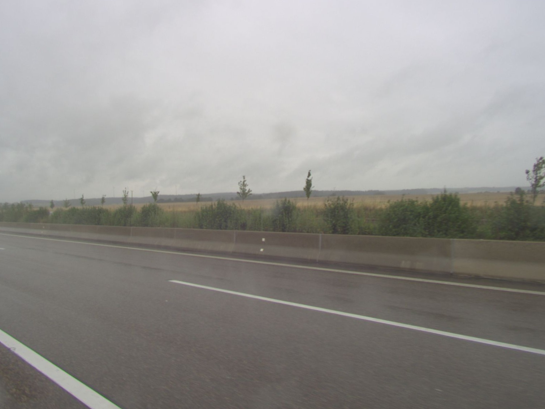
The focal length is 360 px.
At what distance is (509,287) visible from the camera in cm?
739

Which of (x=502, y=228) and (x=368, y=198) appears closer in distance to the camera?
(x=502, y=228)

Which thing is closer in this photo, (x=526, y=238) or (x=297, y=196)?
(x=526, y=238)

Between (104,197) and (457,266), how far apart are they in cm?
7135

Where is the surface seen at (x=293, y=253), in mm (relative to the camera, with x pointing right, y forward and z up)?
(634, 11515, -1495)

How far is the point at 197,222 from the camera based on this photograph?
15206 millimetres

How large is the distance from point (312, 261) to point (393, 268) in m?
2.38

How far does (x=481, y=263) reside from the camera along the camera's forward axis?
28.4 feet

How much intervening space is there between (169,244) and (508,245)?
1177cm

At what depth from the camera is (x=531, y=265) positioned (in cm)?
813

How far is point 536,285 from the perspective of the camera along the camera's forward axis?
26.0ft

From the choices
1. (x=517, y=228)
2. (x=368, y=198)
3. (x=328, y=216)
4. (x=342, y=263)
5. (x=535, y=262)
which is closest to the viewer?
(x=535, y=262)

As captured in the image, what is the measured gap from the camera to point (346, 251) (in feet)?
34.6

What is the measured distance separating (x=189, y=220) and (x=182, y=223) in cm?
36

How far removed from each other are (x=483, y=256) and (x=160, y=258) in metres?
9.04

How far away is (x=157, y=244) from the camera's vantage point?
15712 millimetres

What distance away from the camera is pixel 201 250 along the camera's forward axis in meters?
13.8

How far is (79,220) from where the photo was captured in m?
21.3

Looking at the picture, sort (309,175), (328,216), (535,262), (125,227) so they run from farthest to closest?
(309,175) > (125,227) > (328,216) > (535,262)

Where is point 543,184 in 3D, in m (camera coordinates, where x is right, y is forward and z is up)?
(19.90, 28.81, 1.44)

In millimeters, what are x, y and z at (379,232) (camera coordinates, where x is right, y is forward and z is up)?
(3077, 10825, -797)

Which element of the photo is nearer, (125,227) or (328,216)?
(328,216)

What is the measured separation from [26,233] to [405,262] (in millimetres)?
26913
